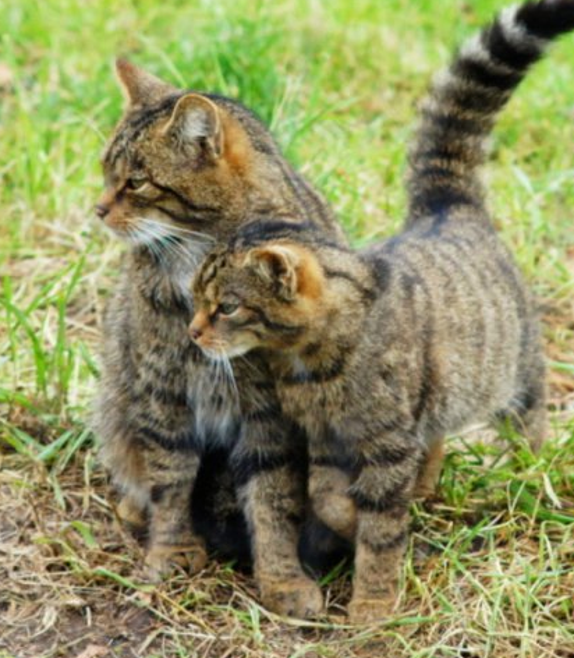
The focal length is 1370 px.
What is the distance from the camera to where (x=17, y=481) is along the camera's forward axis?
444 centimetres

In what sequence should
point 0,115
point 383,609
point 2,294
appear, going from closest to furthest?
point 383,609
point 2,294
point 0,115

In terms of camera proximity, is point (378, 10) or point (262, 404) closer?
point (262, 404)

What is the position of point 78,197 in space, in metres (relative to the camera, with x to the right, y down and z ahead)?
(-0.85, -0.54, 5.63)

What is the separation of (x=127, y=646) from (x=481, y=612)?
39.6 inches

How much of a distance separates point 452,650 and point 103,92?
3421mm

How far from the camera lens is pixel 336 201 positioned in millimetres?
5574

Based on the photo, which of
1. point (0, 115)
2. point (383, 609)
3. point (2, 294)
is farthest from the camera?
point (0, 115)

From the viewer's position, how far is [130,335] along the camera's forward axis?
422 cm

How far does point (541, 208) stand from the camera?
19.5ft

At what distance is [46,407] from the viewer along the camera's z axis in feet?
15.3

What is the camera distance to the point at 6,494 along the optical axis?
4411 millimetres

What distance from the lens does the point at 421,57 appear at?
696 centimetres

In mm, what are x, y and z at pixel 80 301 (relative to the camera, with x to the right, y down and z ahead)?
(-804, -106, 5339)

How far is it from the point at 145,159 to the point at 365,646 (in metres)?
1.52

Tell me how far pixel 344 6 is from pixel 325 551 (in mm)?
3707

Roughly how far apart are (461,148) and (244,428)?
1357 mm

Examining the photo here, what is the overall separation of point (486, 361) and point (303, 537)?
2.66 ft

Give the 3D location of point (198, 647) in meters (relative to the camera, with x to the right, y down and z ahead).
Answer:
(-0.25, 0.90, 3.87)

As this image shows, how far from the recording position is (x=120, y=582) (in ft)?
13.5

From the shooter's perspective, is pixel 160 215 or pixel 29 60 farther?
pixel 29 60

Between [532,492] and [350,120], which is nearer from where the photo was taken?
[532,492]

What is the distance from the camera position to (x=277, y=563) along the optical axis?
406cm
